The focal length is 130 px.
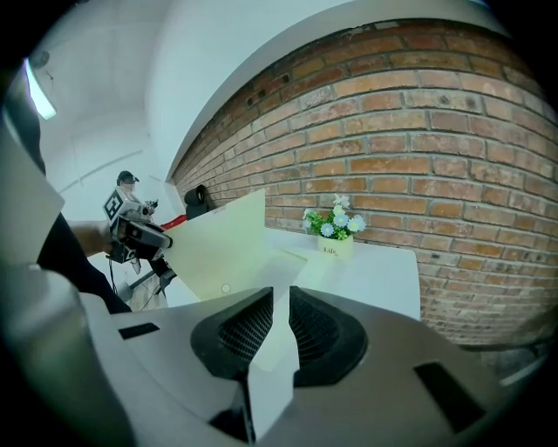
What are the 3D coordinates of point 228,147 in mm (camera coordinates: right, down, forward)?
(-297, -434, 667)

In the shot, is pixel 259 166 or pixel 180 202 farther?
pixel 180 202

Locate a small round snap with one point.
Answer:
(226, 287)

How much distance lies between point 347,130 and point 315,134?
0.107 metres

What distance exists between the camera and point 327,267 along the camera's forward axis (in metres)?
0.402

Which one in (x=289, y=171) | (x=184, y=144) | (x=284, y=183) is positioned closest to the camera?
(x=289, y=171)

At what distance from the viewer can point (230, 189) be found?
0.851 metres

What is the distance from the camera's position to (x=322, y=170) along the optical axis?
0.433 meters

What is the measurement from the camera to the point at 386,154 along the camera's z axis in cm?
28.8

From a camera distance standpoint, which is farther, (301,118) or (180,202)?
(180,202)

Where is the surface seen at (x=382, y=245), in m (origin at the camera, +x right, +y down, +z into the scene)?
(0.368, 0.079, 0.408)

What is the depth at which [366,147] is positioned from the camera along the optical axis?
1.029 feet

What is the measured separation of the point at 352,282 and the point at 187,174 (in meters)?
1.766

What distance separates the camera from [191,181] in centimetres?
127.1

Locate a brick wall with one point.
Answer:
(435,148)

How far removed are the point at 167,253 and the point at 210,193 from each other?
3.208ft

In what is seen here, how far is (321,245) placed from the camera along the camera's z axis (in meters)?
0.431

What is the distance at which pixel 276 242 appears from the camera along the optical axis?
0.618 m

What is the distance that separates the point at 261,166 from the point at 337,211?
417mm
